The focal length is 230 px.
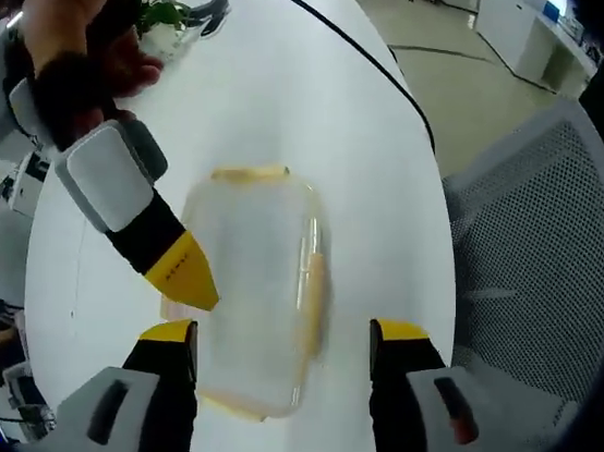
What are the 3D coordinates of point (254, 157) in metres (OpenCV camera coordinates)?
(-0.056, -0.080, 0.259)

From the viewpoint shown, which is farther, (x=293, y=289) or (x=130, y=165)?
(x=293, y=289)

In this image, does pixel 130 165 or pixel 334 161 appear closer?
pixel 130 165

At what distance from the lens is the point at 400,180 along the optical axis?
21.7 centimetres

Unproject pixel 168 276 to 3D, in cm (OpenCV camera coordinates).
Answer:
(-5.0, 1.9, 7.5)

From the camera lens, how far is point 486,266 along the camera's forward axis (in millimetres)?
172

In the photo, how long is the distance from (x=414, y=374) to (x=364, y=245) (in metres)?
0.153

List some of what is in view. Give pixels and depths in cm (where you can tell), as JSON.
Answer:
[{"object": "potted plant", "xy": [161, 15]}, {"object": "black cable", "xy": [335, 29]}, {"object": "white table", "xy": [310, 104], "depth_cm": 26.6}, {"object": "clear plastic food container", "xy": [255, 295]}]

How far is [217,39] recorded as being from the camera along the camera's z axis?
38.8 cm

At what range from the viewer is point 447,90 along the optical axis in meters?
1.097

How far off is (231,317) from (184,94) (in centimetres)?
38.8

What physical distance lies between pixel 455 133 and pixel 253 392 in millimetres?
1424

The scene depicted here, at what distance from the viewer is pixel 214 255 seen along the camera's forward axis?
23.6cm

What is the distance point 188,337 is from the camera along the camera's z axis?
75 millimetres

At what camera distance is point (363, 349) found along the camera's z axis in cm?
18.3

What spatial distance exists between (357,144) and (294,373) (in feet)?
0.799

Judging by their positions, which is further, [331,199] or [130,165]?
[331,199]

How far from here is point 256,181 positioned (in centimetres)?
25.0
